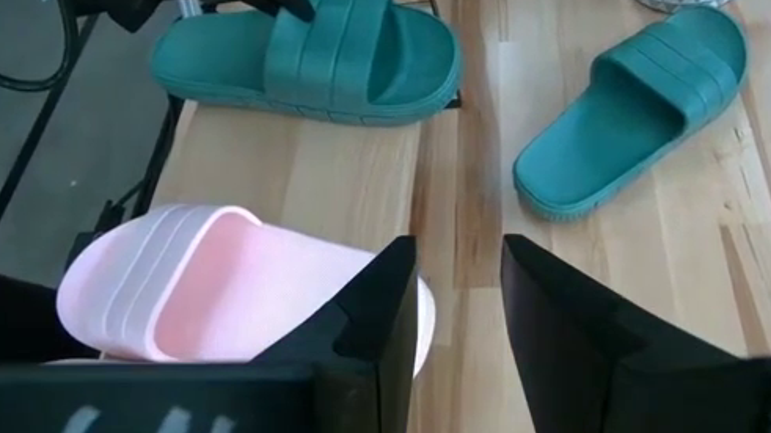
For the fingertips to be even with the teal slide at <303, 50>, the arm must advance 264 mm.
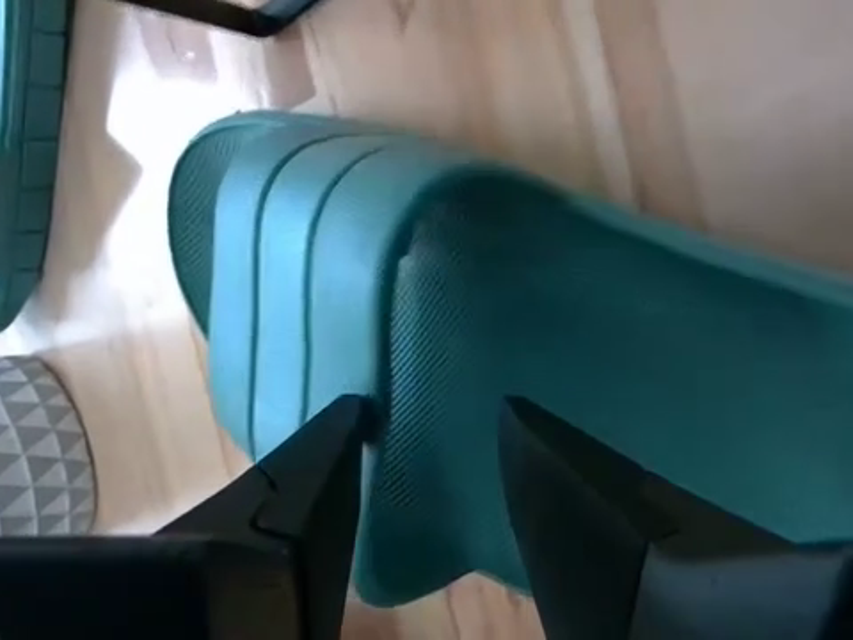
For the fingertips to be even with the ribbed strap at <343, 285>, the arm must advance 8 mm.
